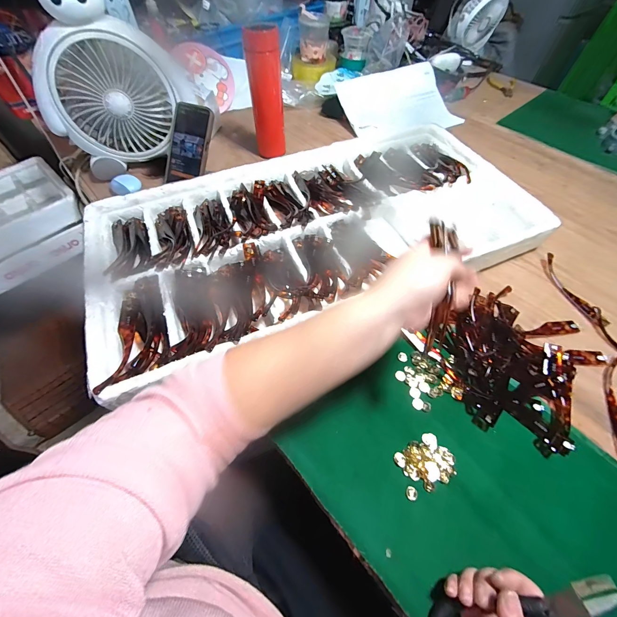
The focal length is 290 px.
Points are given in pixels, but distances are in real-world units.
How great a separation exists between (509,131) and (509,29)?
1673mm

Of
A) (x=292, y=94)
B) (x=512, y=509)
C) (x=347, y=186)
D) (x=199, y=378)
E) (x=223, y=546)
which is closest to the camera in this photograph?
(x=199, y=378)

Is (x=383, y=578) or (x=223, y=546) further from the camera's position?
(x=223, y=546)

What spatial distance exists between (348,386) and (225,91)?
0.828 m

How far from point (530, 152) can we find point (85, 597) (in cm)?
100.0

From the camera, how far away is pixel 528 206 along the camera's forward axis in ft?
1.648

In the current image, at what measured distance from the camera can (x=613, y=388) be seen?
384mm

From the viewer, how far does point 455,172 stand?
55.9 centimetres

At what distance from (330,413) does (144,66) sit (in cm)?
66.5

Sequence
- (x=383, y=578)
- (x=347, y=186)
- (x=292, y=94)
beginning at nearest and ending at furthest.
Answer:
(x=383, y=578)
(x=347, y=186)
(x=292, y=94)

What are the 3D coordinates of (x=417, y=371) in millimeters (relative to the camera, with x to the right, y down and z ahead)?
(147, 85, 395)

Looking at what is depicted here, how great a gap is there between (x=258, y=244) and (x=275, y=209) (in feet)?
0.374

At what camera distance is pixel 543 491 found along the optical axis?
1.082 feet

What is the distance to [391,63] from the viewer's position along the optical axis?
30.18 inches

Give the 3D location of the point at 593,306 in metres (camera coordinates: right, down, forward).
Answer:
(0.436, -0.003, 0.443)

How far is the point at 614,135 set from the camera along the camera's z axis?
670mm

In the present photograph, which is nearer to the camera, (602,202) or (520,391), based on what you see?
(520,391)

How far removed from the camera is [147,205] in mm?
505

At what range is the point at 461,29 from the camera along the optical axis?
2.984ft

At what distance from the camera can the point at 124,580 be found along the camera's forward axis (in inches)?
5.87

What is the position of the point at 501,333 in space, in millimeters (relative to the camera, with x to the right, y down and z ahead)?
(272, 35, 409)

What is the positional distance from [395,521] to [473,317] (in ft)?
0.948

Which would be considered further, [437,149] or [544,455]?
[437,149]
